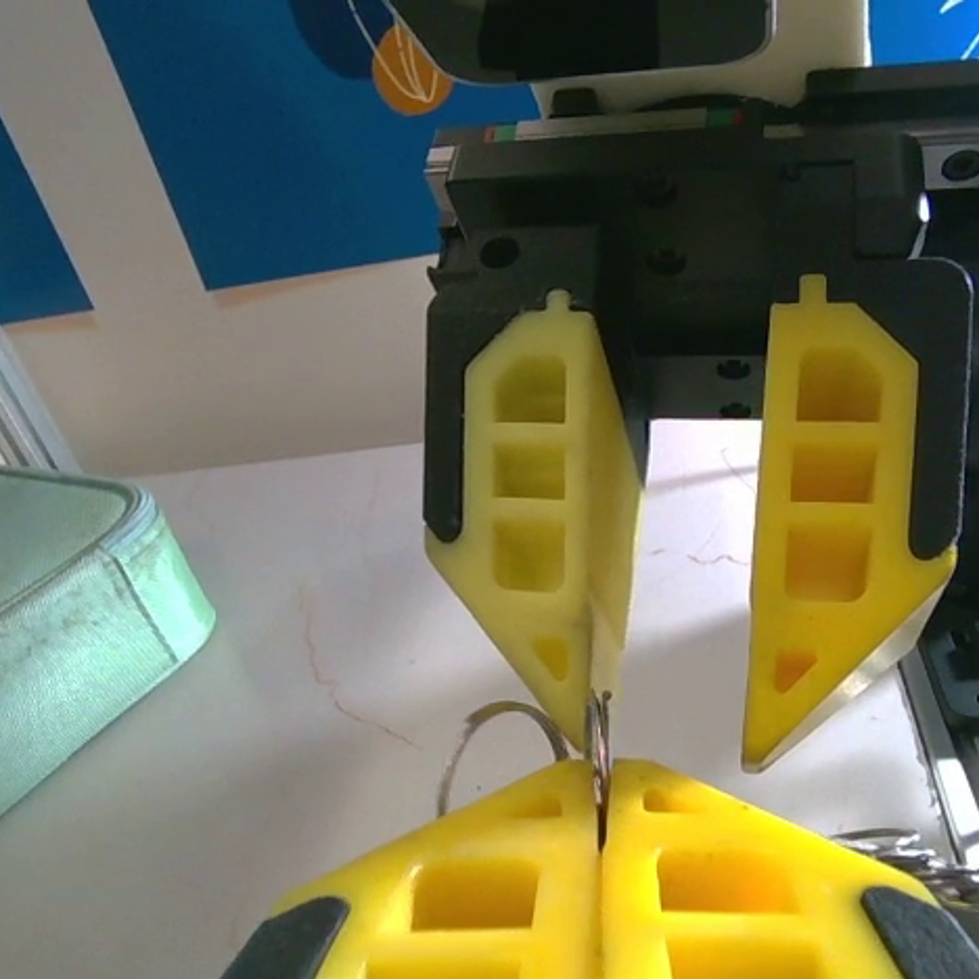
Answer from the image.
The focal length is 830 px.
**Question:** What is the Euclidean distance from the gripper fingertips to the mint-green fabric box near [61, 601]?
A: 797 mm B: 395 mm C: 196 mm
**Answer:** B

